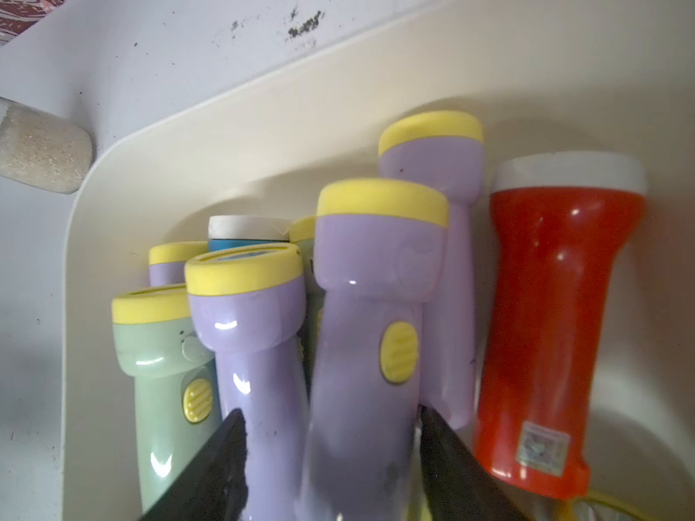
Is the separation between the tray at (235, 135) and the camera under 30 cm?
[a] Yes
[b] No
a
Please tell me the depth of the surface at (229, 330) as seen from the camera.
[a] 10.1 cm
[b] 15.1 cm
a
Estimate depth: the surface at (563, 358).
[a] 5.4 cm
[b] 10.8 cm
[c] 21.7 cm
b
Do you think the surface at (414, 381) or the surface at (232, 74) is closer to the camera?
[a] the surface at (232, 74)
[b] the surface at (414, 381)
b
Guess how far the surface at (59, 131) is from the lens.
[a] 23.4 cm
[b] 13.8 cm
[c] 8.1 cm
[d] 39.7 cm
a
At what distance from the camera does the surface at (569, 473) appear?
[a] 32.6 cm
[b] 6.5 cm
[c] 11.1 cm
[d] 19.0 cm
c
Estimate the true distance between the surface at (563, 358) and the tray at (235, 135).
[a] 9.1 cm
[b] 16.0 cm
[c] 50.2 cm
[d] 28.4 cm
b
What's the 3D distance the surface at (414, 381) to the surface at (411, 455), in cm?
2.1 cm
